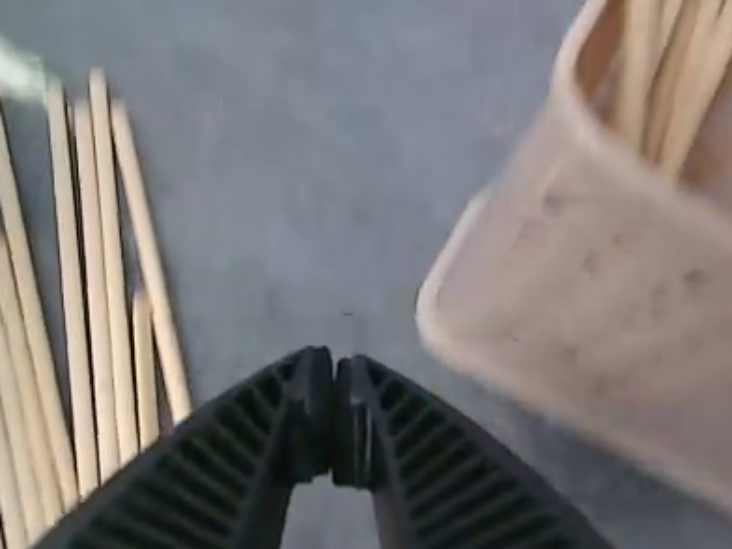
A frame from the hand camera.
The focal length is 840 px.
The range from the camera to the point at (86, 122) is 29.8cm.
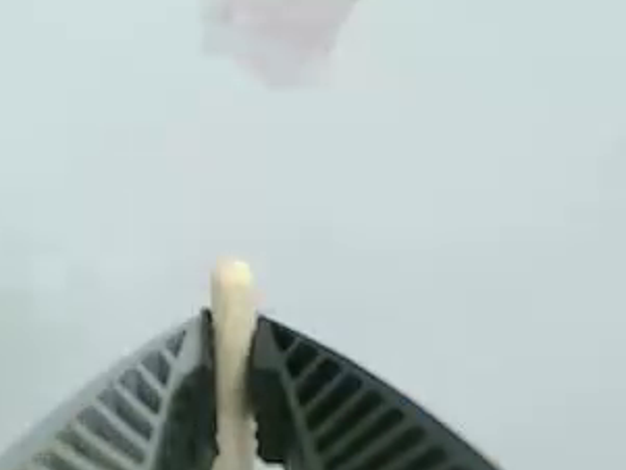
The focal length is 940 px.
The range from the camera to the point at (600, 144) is 52.4cm.
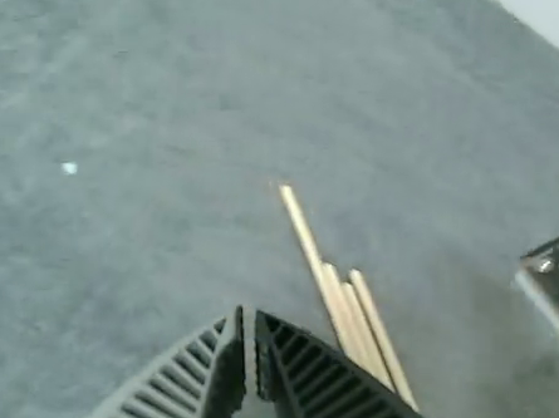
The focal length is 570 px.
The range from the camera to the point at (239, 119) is 31.6cm.
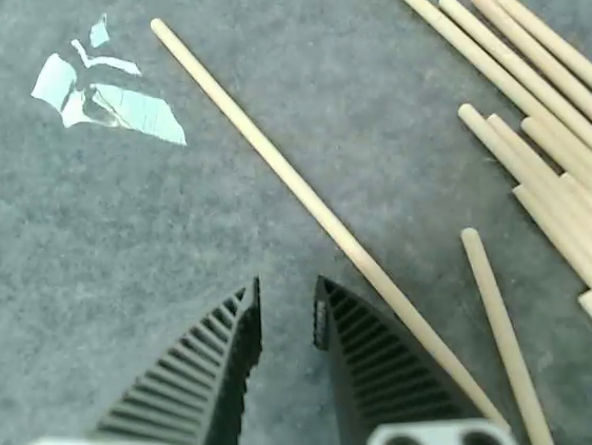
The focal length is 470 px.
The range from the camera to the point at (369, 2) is 19.3cm.
